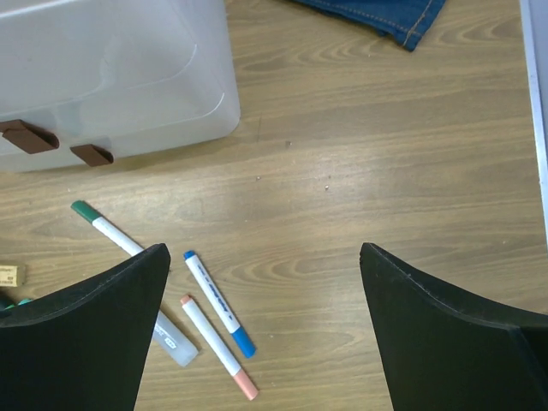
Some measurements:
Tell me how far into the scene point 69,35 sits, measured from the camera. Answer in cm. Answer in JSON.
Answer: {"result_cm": 14.7}
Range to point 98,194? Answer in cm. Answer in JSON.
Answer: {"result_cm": 35.5}
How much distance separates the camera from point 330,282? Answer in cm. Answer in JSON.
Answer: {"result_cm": 33.8}
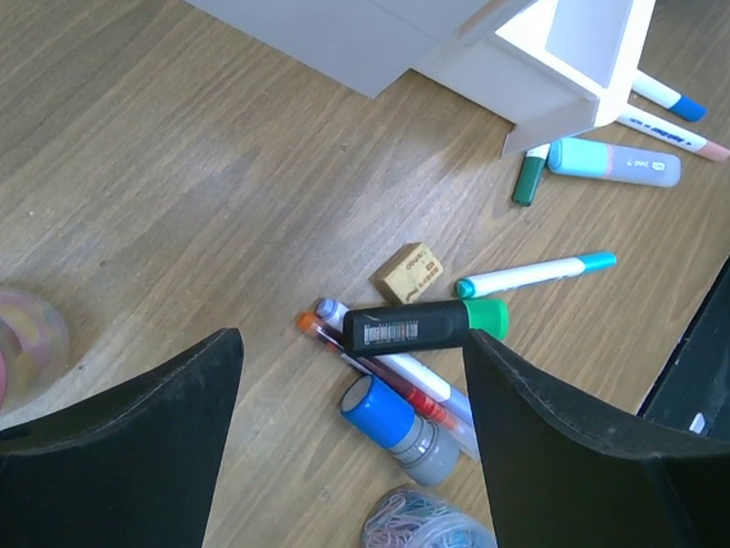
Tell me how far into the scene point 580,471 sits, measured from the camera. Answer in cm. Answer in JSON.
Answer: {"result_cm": 6.8}
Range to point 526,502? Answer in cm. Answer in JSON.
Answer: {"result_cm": 9.3}
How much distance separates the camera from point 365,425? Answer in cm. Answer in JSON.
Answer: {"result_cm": 25.8}
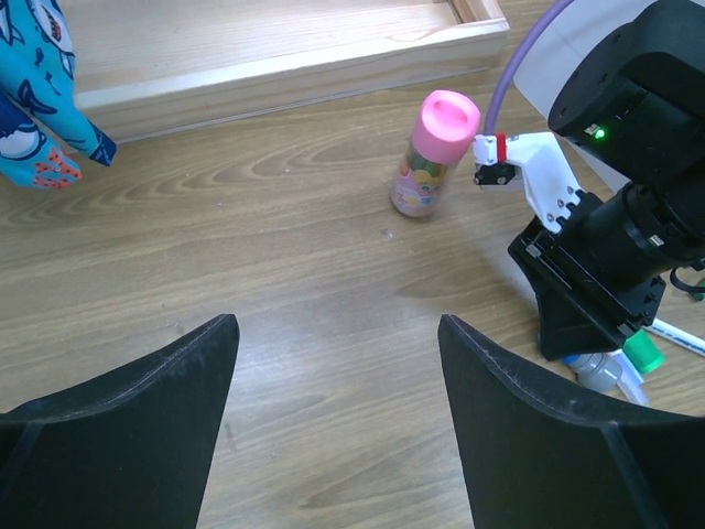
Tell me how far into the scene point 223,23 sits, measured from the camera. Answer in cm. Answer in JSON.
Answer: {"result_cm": 44.3}
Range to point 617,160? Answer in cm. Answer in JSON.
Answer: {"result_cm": 21.9}
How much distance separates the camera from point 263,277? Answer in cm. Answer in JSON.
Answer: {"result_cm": 37.1}
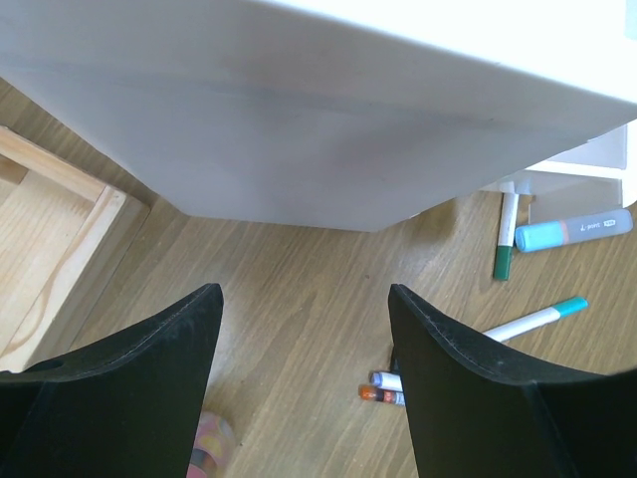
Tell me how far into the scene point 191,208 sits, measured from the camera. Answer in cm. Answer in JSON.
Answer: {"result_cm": 28.3}
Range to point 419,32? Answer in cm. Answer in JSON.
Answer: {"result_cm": 7.4}
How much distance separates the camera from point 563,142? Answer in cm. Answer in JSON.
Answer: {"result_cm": 11.5}
